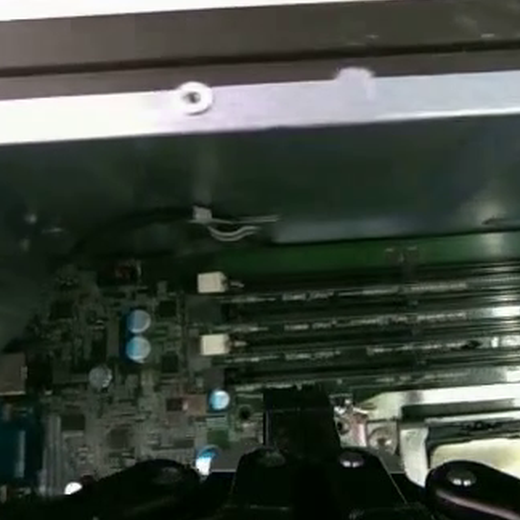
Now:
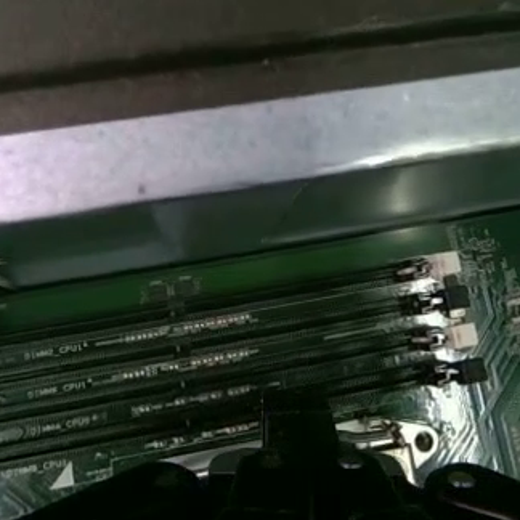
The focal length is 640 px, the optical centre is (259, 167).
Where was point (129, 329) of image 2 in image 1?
[367, 285]
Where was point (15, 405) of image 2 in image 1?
[276, 334]
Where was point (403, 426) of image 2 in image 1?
out of view
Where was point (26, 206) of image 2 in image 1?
out of view
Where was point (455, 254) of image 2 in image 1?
out of view
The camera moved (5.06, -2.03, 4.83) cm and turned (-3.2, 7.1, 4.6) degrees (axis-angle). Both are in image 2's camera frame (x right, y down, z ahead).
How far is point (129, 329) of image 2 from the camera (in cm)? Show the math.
Match in image 1: (367, 285)
Lens distortion: small
Without the rotation = (367, 285) rotated by (3.2, -7.1, -4.6) degrees = (294, 241)
Disparity in x = 294 - 129 = 165 px
Pixels from centre = 294 - 259 = 35 px
Depth = (focal length * move right - pixels from centre * move ahead) / disparity = (640 * 5.06 - 35 * 4.83) / 165 = (3238.4 - 169.05) / 165 = 3069.35 / 165 = 18.6 cm
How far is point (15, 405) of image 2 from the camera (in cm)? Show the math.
Match in image 1: (276, 334)
Lens distortion: small
Without the rotation = (276, 334) rotated by (3.2, -7.1, -4.6) degrees = (209, 298)
Disparity in x = 209 - 15 = 194 px
Pixels from centre = 209 - 259 = -50 px
Depth = (focal length * move right - pixels from centre * move ahead) / disparity = (640 * 5.06 - (-50) * 4.83) / 194 = (3238.4 - (-241.5)) / 194 = 3479.9 / 194 = 17.9 cm
